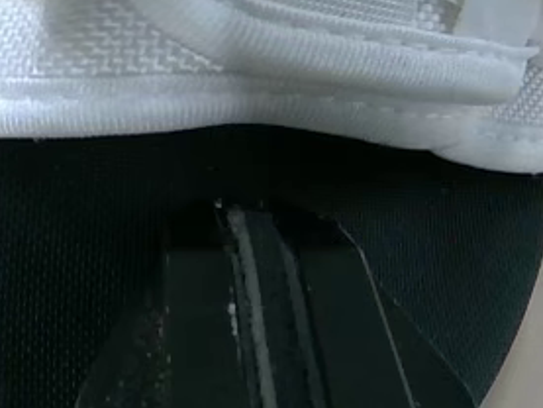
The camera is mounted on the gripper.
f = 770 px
3D dist point column 102, row 297 to point column 485, row 169:
62 mm.
3D distance between point column 336, row 257 and point column 312, row 255:
2 mm.
range to point column 312, row 255:
77 mm.
